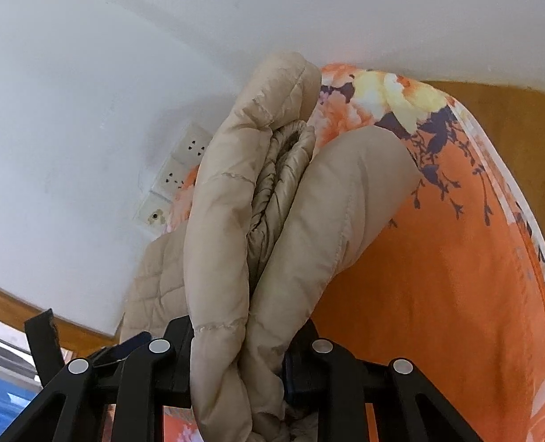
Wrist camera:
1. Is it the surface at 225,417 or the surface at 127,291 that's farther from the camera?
Out of the surface at 225,417 and the surface at 127,291, the one further from the camera is the surface at 127,291.
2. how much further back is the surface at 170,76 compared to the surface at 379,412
How much farther the surface at 170,76 is than the surface at 379,412 from the camera: 17.6 inches.
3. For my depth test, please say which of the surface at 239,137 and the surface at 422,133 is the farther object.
Of the surface at 239,137 and the surface at 422,133, the one farther from the camera is the surface at 422,133.
